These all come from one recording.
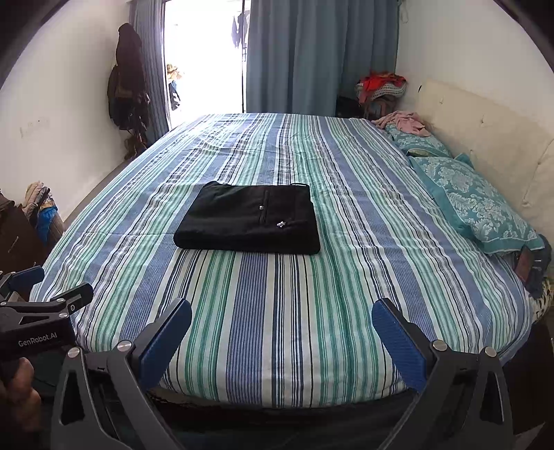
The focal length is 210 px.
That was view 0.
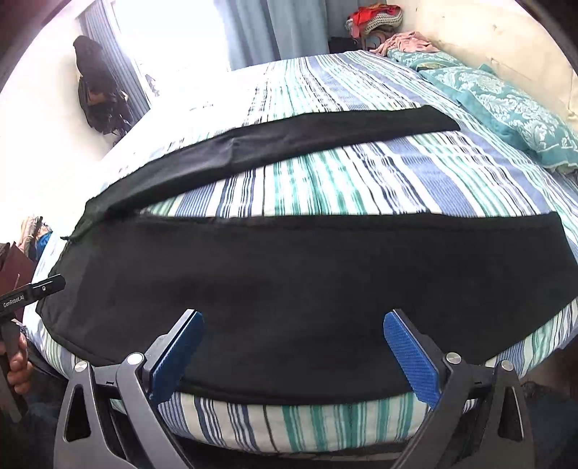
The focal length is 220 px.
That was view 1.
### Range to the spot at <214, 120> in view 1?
50cm

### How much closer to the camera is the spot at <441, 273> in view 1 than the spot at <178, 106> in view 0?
235cm

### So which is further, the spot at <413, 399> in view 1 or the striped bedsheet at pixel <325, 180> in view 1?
the striped bedsheet at pixel <325, 180> in view 1

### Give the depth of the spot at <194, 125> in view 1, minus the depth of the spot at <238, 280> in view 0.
13cm

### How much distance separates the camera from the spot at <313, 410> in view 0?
26cm

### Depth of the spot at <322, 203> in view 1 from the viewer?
23cm

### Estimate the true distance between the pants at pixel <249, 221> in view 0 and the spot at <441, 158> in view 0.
99cm

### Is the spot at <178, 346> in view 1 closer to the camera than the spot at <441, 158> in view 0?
yes

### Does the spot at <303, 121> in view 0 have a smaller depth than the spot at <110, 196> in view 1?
no

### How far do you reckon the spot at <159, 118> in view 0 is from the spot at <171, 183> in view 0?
227cm

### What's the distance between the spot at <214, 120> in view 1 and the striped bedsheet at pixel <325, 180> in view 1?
44cm

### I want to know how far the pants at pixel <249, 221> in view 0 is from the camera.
46cm

